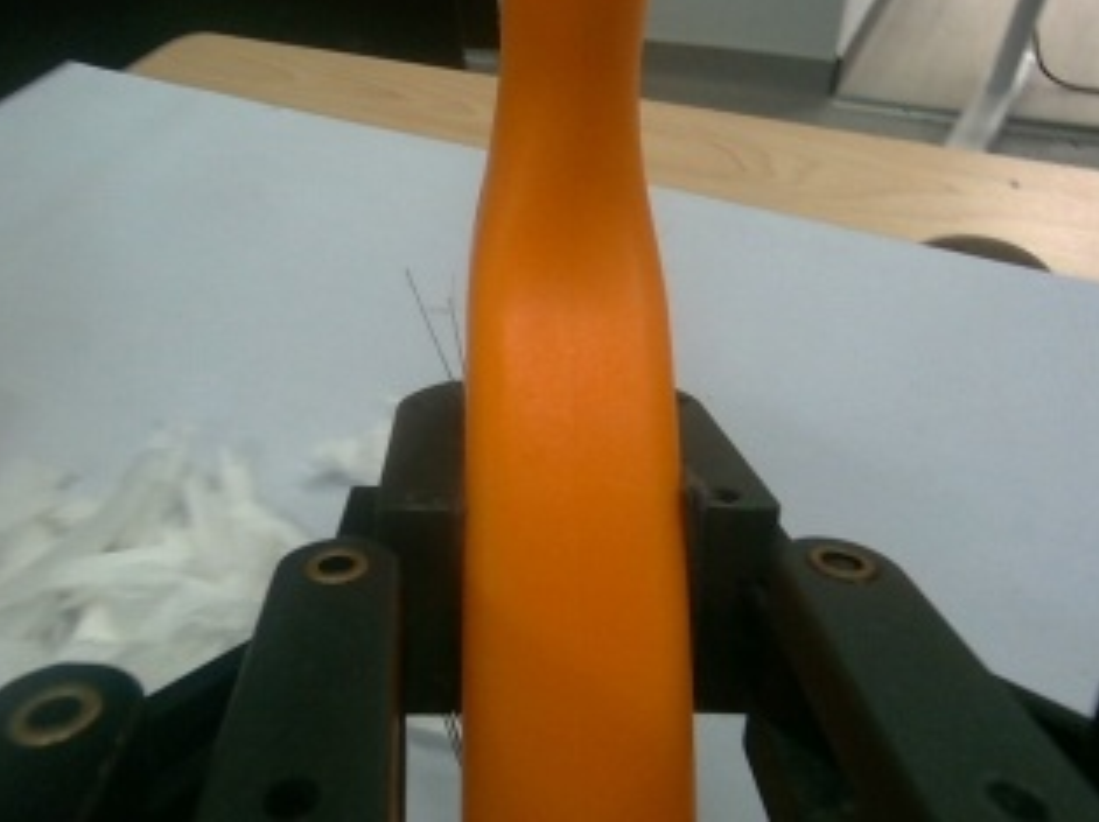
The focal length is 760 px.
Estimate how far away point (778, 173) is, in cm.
34.1
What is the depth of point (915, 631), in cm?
6.2
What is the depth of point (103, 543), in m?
0.231
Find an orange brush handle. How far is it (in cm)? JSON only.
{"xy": [575, 683], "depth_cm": 7.0}
